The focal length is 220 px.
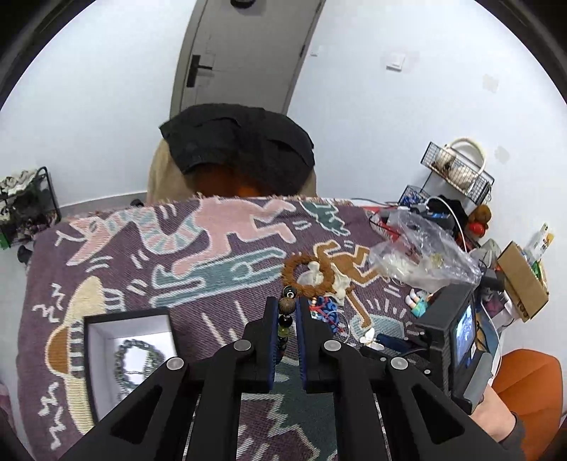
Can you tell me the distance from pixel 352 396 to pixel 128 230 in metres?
0.393

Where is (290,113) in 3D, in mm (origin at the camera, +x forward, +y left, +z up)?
(1466, -38, 1029)

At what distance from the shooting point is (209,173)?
574 mm

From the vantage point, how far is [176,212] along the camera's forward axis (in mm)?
352

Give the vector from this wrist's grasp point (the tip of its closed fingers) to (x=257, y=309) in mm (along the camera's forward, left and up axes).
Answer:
(157, 38, -50)

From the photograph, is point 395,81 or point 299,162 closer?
point 299,162

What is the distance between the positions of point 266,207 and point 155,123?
4.272 feet

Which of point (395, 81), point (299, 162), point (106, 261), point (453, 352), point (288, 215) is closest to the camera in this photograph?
point (453, 352)

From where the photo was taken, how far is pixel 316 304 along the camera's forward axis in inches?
11.73

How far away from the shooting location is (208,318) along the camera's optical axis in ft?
0.841

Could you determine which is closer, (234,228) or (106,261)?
(106,261)

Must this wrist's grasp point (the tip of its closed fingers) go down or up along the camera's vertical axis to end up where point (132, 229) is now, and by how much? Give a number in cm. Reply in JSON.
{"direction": "up", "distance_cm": 6.5}

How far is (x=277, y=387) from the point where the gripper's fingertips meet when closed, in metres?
0.153

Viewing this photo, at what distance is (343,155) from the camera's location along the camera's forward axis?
3.703 feet

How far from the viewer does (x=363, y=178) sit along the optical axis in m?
1.046

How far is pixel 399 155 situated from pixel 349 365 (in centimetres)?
102.3

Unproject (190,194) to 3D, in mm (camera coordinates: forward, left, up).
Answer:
(530, 253, 138)

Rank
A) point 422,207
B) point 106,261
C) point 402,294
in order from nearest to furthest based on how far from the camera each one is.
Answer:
point 106,261
point 402,294
point 422,207

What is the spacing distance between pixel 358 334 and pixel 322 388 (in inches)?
10.32

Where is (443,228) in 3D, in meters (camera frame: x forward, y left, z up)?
(0.418, -0.374, 0.044)

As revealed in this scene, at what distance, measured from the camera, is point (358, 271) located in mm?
400

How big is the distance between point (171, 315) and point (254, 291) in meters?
0.123

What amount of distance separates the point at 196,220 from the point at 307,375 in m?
0.352

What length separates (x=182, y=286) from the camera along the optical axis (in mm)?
277

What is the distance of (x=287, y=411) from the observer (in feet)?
0.636

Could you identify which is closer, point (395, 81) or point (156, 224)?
point (156, 224)

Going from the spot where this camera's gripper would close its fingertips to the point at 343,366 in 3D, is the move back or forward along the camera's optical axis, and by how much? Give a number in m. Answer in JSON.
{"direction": "back", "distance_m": 0.065}
